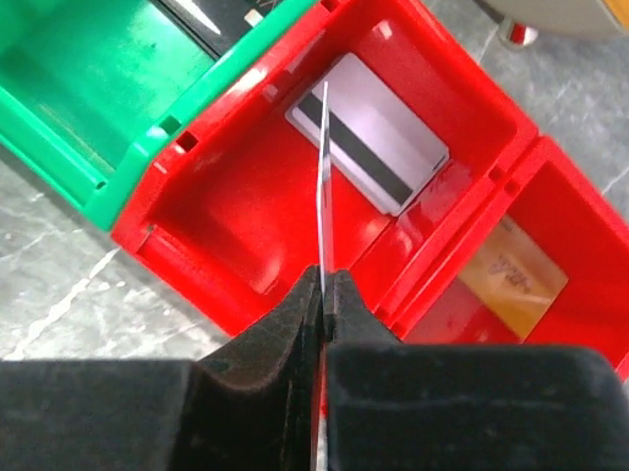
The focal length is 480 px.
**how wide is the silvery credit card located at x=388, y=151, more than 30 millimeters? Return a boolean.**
true

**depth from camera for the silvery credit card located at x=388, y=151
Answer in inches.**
~11.3 inches

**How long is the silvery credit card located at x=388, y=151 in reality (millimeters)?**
~88 millimeters

